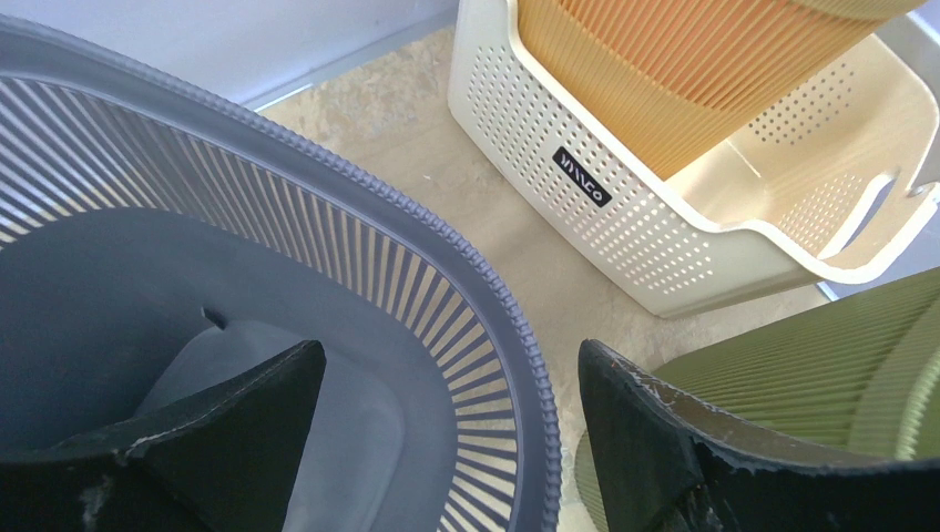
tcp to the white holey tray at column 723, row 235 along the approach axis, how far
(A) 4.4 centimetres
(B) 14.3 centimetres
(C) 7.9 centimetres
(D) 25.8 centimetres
B
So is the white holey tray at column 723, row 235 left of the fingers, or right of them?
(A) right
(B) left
A
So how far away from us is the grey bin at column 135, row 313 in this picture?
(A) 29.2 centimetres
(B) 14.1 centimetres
A
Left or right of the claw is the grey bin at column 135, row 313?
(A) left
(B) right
A
